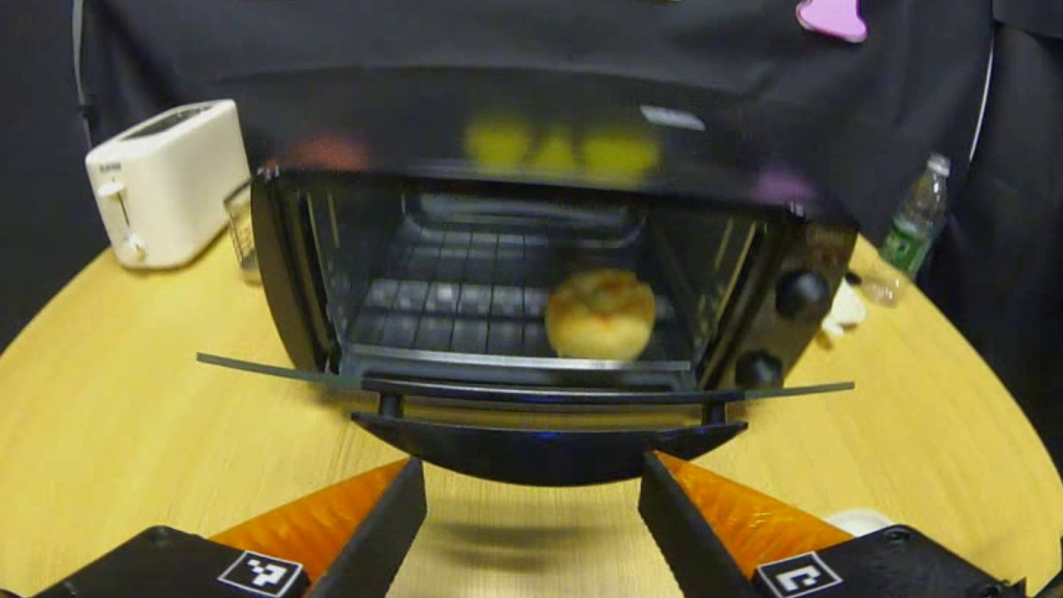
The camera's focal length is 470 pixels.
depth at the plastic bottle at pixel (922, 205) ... 38.7 cm
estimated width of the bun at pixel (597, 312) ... 6.4 cm
